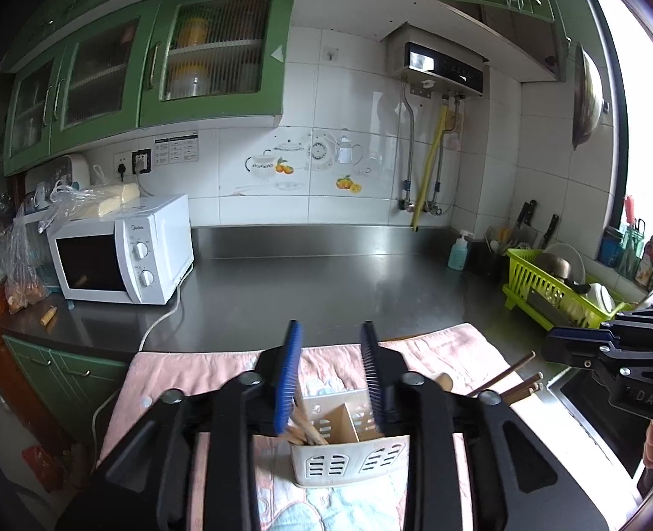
checking depth order, the spot at pixel (x=447, y=308) or the spot at pixel (x=231, y=180) nearer the camera? Answer: The spot at pixel (x=447, y=308).
Say which is more distant from the camera: the spot at pixel (x=391, y=277) or the spot at pixel (x=487, y=361). Answer: The spot at pixel (x=391, y=277).
Now determine: the spot at pixel (x=172, y=132) or the spot at pixel (x=155, y=87), which is farther from the camera? Answer: The spot at pixel (x=172, y=132).
How far away from the viewer does the spot at pixel (x=337, y=158) sit (millimetres)? No need to be exact. Answer: Approximately 893 mm.
The spot at pixel (x=231, y=180) is how far from the spot at pixel (x=172, y=132) (millimetres)? No need to be exact. Answer: Approximately 298 mm.
